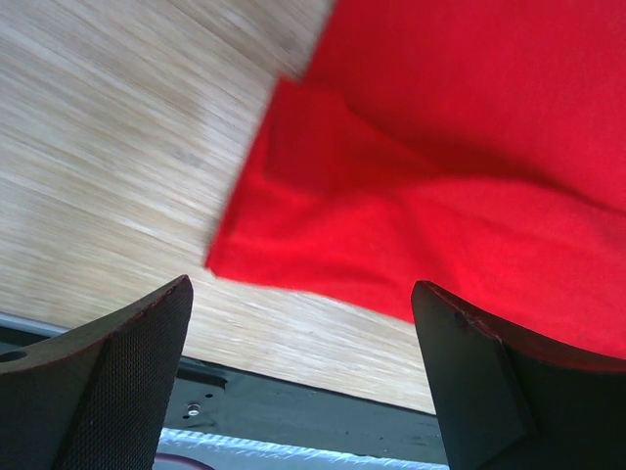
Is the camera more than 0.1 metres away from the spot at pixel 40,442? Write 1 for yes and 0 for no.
0
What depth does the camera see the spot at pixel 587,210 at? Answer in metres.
Looks like 0.246 metres.
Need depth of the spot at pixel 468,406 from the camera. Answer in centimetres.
That's 9.8 centimetres.
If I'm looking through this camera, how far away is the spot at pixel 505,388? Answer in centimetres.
Approximately 8.0 centimetres.
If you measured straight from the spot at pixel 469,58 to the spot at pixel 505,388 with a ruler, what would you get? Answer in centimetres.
Around 14.5 centimetres, point to point.
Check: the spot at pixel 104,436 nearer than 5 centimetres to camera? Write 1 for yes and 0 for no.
0
